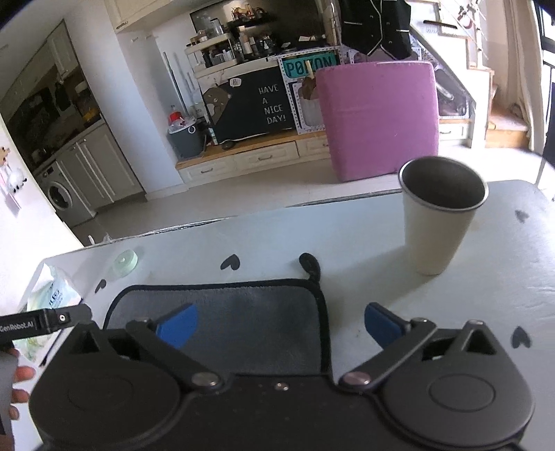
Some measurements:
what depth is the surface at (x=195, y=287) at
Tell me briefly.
The camera sees the surface at (x=195, y=287) at a depth of 0.301 meters.

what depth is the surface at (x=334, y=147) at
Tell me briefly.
The camera sees the surface at (x=334, y=147) at a depth of 1.505 meters.

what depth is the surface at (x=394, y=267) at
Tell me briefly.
The camera sees the surface at (x=394, y=267) at a depth of 0.262 meters.

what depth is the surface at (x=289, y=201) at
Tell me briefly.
The camera sees the surface at (x=289, y=201) at a depth of 1.612 meters.

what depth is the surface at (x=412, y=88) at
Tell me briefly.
The camera sees the surface at (x=412, y=88) at a depth of 1.190 meters.

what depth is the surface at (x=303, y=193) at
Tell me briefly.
The camera sees the surface at (x=303, y=193) at a depth of 1.639 meters.

